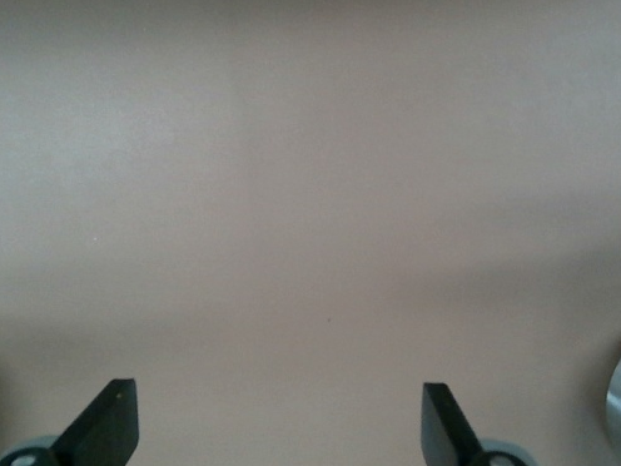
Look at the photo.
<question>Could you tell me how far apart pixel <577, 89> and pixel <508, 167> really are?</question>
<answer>10.4 cm</answer>
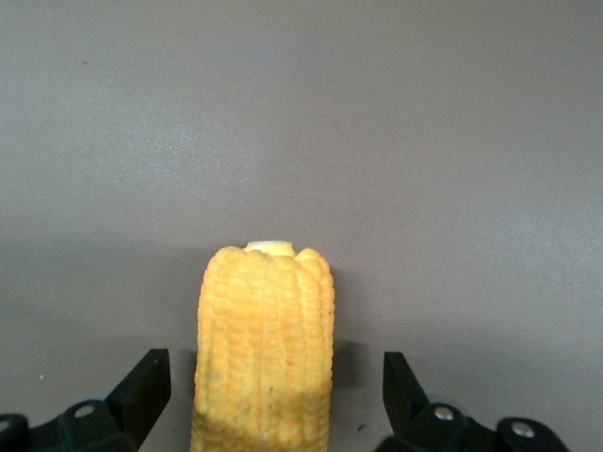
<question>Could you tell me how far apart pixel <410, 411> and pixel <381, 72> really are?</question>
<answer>14.4 cm</answer>
